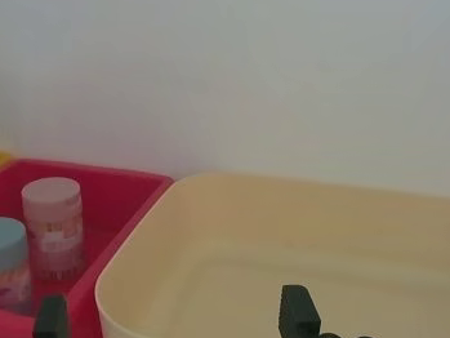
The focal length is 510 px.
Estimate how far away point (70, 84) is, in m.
0.500
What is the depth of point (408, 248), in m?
0.442
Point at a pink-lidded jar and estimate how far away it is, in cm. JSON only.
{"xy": [53, 207], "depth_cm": 41.1}
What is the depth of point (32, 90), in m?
0.516
